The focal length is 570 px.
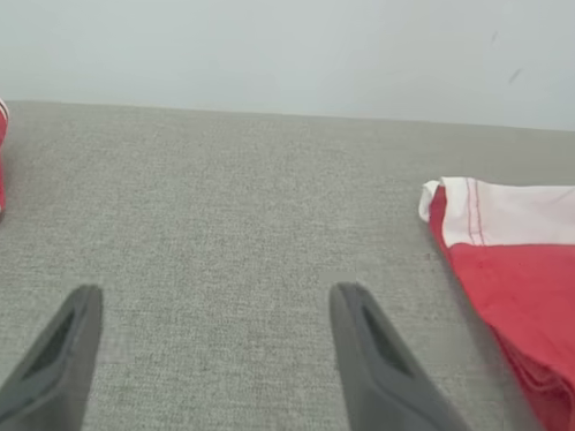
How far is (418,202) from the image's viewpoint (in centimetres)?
31.3

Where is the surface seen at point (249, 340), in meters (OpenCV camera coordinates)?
(-0.014, 0.049, 0.213)

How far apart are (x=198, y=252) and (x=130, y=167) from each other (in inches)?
3.86

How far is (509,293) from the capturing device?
247 mm

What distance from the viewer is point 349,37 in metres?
0.580

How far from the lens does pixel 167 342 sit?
20.7 centimetres

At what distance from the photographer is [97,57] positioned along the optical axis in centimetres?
56.9

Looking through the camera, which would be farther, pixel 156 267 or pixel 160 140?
pixel 160 140

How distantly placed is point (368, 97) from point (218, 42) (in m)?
0.164

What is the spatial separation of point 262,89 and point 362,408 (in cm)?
53.3

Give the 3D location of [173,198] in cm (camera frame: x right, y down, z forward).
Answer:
(-6.1, -0.9, 29.5)

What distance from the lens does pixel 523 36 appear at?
590mm

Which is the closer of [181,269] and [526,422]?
[526,422]

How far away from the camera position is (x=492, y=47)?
593mm

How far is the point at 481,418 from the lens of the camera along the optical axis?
0.195 m

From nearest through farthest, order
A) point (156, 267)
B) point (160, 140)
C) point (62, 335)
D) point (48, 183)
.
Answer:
point (62, 335)
point (156, 267)
point (48, 183)
point (160, 140)

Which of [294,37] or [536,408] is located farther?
[294,37]

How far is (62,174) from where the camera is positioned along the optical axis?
311 mm

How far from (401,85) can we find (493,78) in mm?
91

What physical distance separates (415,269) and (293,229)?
0.061 m

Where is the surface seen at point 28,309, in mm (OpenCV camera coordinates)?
(-107, 38, 214)

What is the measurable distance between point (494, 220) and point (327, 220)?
0.262 ft

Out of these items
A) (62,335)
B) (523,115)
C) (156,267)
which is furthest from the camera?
(523,115)
